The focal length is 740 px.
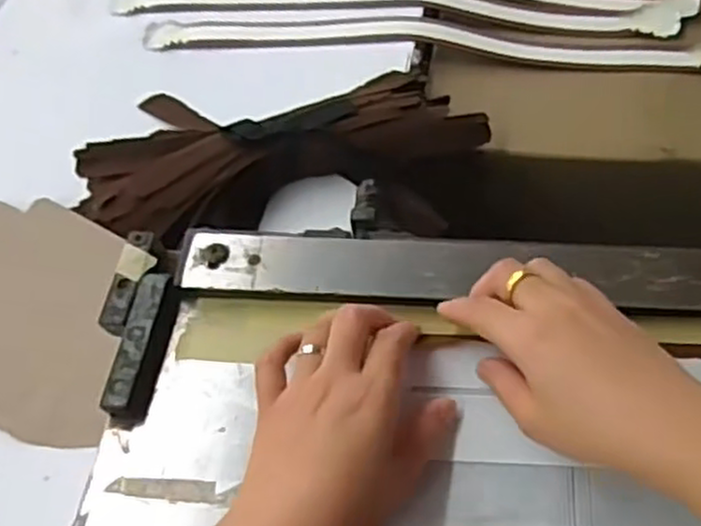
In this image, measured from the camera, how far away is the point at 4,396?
1.865 ft

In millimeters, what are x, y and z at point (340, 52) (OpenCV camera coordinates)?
(-8, -206, 747)

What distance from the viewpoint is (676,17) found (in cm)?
70.3

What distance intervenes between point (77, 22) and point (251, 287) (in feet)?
1.667

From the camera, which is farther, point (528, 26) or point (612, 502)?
point (528, 26)

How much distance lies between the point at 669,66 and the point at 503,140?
7.45 inches

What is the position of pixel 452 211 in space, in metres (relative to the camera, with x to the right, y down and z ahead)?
(0.088, -0.044, 0.627)

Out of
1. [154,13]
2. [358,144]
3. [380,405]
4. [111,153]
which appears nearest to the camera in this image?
[380,405]

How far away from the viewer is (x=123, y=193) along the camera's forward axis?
24.55 inches

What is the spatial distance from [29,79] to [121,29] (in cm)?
10.2

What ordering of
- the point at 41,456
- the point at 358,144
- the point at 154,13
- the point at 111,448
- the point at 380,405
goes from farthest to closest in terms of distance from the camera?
the point at 154,13 → the point at 358,144 → the point at 41,456 → the point at 111,448 → the point at 380,405

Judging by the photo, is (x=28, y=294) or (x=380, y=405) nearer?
(x=380, y=405)

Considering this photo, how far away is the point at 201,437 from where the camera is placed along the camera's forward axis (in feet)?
1.276

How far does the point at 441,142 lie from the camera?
61.7 centimetres

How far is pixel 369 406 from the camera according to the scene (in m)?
0.327

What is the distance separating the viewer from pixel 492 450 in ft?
1.183

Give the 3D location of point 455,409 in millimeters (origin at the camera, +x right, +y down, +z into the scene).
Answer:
(53, 74, 368)

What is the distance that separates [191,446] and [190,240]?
0.118m

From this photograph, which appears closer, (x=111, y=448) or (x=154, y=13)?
(x=111, y=448)

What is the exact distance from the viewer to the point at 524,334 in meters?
0.316

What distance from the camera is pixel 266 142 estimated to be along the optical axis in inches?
23.66

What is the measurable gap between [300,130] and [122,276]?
21.5 cm

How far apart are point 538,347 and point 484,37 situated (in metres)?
0.499
